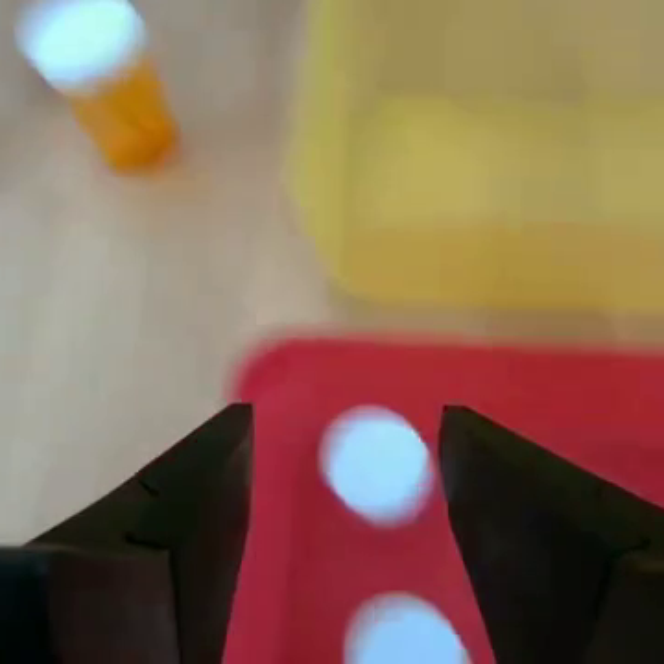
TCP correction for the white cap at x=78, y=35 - Left 96 millimetres, up 89 millimetres.
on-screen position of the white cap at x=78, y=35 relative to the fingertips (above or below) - Above.
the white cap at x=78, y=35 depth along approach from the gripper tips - 169 millimetres.
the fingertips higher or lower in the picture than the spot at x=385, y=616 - Higher.
